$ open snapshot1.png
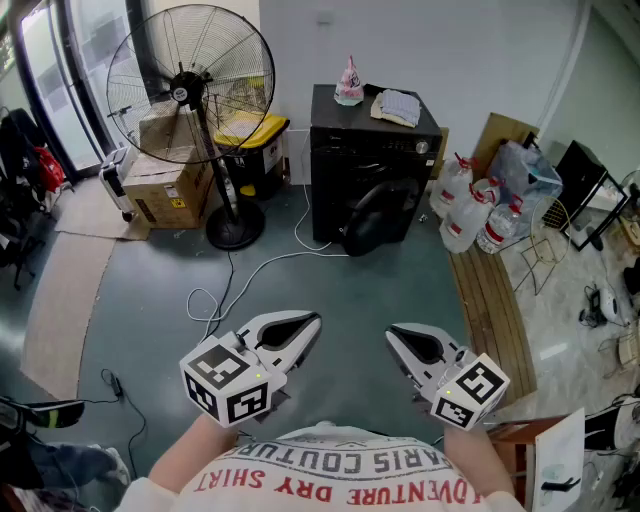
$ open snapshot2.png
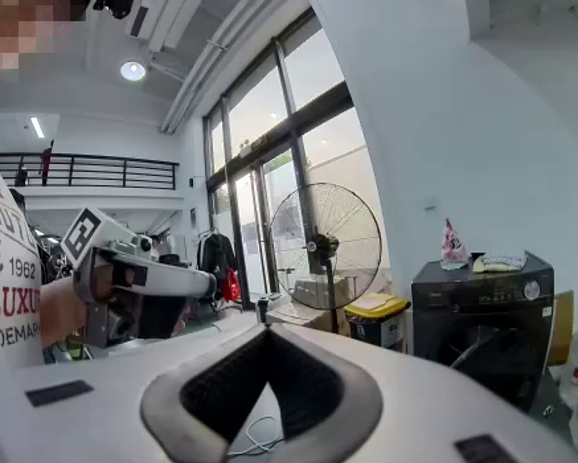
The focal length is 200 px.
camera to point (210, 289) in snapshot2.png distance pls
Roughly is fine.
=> That's 0.2m.
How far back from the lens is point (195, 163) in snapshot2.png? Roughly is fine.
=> Its depth is about 4.1m.
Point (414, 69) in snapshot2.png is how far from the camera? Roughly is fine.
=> Around 1.2m.
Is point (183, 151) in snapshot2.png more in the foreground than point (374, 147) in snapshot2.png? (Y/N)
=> N
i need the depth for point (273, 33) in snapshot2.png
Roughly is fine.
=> Approximately 2.5m.
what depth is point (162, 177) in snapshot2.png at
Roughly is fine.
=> Point (162, 177) in snapshot2.png sits about 4.4m away.
